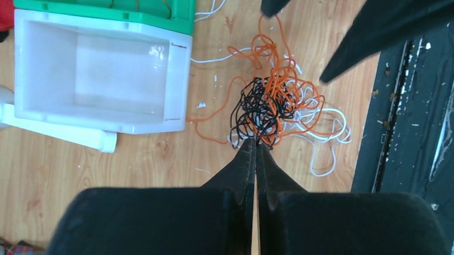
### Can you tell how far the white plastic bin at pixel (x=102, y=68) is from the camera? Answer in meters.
0.355 m

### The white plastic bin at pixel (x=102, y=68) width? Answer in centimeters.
11.8 cm

